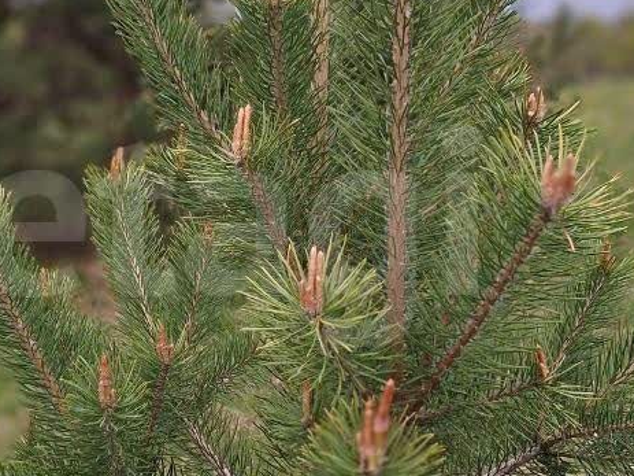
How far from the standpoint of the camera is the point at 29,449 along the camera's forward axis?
1.95 metres

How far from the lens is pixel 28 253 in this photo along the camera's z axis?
6.28 ft

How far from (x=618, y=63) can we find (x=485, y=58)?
137ft

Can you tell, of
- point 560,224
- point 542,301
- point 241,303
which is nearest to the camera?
point 560,224

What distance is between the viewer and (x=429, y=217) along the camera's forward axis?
1.92 meters

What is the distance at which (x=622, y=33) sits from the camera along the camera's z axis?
44348 mm

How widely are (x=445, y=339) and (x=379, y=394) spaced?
0.16m

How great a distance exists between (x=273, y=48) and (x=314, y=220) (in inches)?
13.2

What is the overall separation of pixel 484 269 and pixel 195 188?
0.60 metres

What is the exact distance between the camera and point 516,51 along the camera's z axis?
80.6 inches

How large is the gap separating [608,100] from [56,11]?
423 centimetres

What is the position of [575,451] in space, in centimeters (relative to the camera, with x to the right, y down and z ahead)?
(49, 41, 191)

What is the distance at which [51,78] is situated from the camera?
866 cm

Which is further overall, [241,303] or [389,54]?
[241,303]

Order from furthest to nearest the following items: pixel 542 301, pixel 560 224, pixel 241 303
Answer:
1. pixel 241 303
2. pixel 542 301
3. pixel 560 224

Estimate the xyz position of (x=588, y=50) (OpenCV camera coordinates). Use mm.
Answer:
(1768, -1231, 6567)

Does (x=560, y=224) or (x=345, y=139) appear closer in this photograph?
(x=560, y=224)

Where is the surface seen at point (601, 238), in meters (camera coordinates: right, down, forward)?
(0.49, 0.00, 1.73)

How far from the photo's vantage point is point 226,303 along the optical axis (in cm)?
204

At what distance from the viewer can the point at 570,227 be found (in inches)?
60.3

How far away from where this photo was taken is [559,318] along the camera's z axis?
76.8 inches

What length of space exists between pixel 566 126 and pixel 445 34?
36 centimetres

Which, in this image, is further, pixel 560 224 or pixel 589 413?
pixel 589 413
